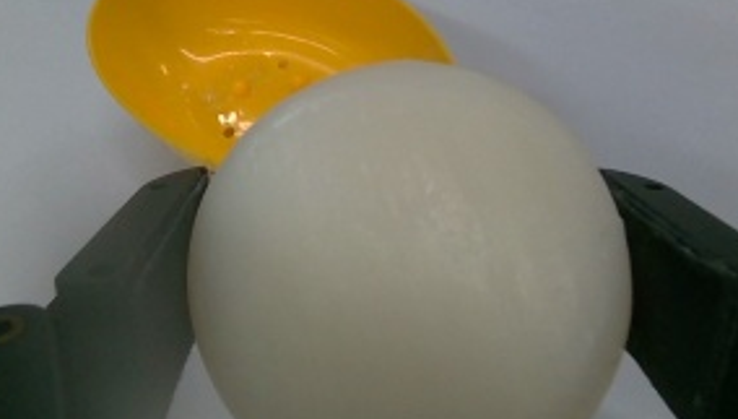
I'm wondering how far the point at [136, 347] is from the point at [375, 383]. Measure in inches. 1.2 inches
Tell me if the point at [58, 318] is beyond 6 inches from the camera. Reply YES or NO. NO
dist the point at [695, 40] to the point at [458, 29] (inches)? 3.4 inches
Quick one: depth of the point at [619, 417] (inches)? 6.6 inches
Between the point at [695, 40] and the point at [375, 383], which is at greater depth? the point at [695, 40]
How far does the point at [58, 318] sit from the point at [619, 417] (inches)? 6.1 inches
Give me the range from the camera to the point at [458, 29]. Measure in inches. 8.8 inches
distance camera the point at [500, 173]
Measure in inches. 3.0 inches
